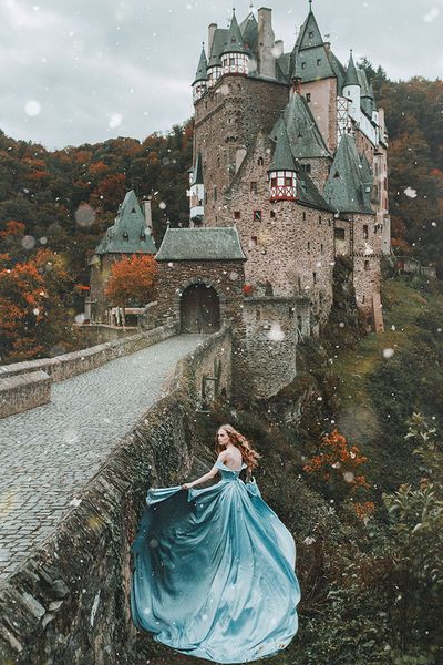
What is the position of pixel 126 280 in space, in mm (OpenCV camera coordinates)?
(-5544, -3018, 38616)

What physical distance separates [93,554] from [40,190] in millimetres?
65705

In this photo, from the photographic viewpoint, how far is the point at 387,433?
105 feet

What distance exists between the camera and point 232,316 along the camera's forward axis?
28.6 metres

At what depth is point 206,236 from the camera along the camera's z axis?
29.0 metres

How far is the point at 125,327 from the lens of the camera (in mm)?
33714

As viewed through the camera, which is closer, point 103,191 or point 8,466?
point 8,466

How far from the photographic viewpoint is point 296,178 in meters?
36.1

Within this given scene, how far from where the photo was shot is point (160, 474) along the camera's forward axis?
8.09 m

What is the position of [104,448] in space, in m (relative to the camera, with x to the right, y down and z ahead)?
(-1.50, 1.48, 8.51)

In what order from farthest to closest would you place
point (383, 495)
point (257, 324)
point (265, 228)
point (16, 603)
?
point (265, 228) → point (257, 324) → point (383, 495) → point (16, 603)

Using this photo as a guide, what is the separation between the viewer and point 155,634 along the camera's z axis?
6198mm

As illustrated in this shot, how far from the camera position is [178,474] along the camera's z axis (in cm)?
959

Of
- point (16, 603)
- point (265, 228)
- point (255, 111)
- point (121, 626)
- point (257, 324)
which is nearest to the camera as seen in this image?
point (16, 603)

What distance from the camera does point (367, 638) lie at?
284 inches

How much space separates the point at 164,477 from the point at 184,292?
20766 millimetres

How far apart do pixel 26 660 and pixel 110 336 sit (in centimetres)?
3033

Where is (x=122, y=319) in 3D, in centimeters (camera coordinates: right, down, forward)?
(-565, -73, 3766)

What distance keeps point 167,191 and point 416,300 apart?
26.9 m

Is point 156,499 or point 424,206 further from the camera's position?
point 424,206

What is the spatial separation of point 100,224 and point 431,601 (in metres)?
60.9

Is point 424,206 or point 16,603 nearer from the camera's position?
point 16,603

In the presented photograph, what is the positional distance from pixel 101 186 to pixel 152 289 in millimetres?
32598
